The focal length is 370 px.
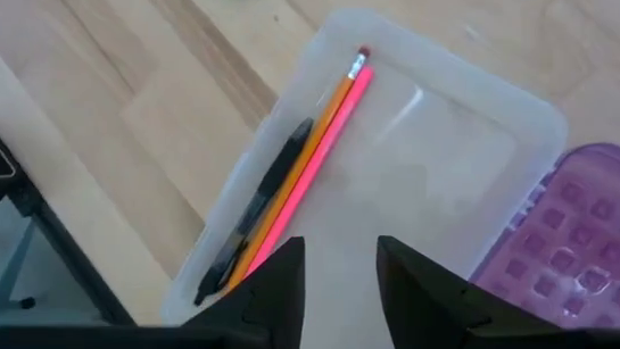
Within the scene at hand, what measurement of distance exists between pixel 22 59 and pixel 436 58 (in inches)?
11.81

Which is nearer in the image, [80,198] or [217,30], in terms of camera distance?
[217,30]

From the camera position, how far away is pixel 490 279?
19.4cm

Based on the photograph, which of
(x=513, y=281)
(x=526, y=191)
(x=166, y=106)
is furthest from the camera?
(x=166, y=106)

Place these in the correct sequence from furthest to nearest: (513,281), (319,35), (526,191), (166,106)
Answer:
1. (166,106)
2. (319,35)
3. (513,281)
4. (526,191)

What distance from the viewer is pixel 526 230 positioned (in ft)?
0.636

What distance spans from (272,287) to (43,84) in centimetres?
29.4

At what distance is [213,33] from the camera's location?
0.246 m

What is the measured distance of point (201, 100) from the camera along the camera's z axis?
0.248 metres

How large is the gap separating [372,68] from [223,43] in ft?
0.327

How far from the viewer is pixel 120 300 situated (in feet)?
0.862

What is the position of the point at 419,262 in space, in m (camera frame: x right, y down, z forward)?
(0.026, 0.021, 0.086)

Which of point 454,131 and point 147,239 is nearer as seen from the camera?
point 454,131

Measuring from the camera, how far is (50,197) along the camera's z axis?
274mm

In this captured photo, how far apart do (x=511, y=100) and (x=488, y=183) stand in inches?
1.94

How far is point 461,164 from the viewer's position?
21.1 cm

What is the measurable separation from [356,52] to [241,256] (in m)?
0.145

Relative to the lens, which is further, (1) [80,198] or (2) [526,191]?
(1) [80,198]

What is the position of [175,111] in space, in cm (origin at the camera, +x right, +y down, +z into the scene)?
(-9.2, -4.3, 25.2)

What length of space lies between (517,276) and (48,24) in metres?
0.359

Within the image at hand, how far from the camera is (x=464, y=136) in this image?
0.692ft

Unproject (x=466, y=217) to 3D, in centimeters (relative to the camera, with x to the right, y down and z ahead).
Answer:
(8.9, 2.5, 20.9)

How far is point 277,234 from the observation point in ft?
0.755
